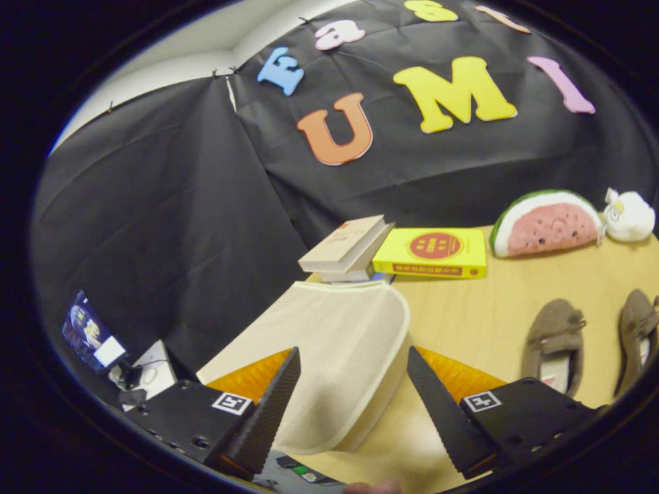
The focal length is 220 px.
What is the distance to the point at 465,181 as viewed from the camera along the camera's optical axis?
1.989ft

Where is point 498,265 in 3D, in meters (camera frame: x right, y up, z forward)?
(0.375, -0.048, 0.388)

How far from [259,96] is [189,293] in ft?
3.831

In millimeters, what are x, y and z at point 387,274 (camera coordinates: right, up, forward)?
(141, -77, 527)

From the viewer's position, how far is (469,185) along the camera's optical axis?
604 mm

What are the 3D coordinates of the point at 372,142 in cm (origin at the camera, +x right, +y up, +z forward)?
(14.5, 44.7, 72.4)

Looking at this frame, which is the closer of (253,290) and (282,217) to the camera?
(253,290)

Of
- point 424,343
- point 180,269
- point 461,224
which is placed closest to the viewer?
point 424,343

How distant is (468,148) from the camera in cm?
54.5

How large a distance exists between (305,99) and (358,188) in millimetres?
545

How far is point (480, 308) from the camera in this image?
31.8cm

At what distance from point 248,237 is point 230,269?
19.2 cm

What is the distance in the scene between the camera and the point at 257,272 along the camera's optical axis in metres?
1.001

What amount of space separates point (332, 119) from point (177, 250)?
90.1 centimetres

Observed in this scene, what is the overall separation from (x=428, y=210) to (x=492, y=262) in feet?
1.255

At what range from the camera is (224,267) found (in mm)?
917

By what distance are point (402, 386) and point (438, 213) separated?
2.199ft

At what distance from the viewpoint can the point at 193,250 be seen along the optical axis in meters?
0.842

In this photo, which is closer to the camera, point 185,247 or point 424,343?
point 424,343

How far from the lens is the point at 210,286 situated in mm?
872

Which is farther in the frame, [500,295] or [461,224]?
[461,224]

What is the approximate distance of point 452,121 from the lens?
0.525 metres

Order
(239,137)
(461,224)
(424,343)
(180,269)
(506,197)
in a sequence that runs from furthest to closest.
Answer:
(239,137)
(180,269)
(461,224)
(506,197)
(424,343)
